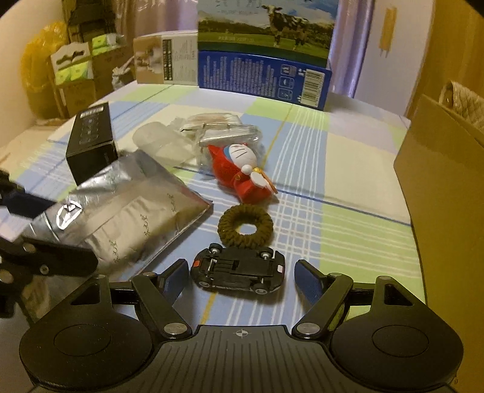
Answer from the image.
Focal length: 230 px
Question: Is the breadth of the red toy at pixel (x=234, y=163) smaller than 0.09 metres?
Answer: yes

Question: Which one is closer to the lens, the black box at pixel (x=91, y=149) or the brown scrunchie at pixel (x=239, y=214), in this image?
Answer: the black box

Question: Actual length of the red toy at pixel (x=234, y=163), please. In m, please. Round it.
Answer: about 0.06 metres

